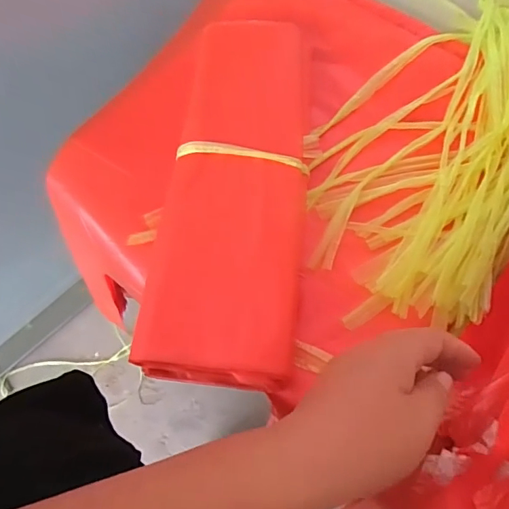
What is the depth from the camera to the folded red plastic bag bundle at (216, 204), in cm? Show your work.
Opposite edges: (251, 20), (207, 383)
Real size across the view ~ 32.8 cm
Size in the image = sqrt((251 - 207)**2 + (383 - 20)**2) = 366 px
Focal length ~ 450 px
Depth = focal length * real size / size in the image = 450 * 32.8 / 366 = 40.3 cm
